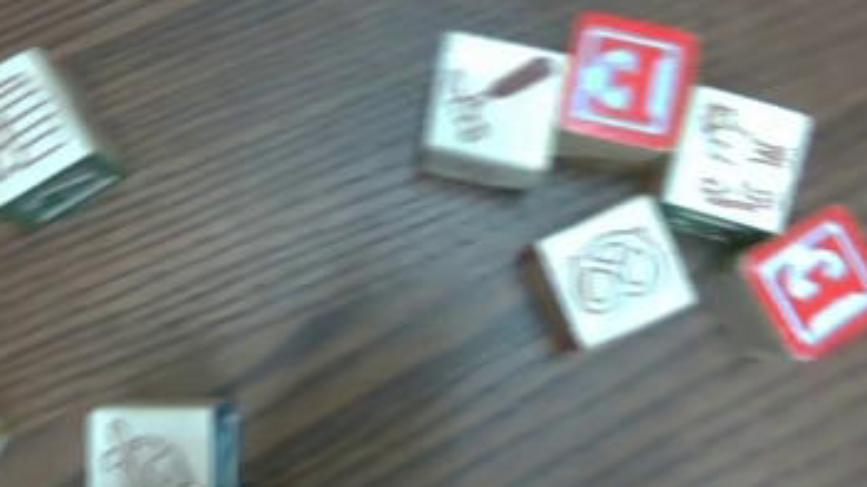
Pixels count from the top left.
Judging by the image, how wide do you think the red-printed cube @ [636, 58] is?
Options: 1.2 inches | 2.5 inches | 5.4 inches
1.2 inches
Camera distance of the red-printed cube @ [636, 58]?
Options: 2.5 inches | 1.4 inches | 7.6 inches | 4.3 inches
7.6 inches
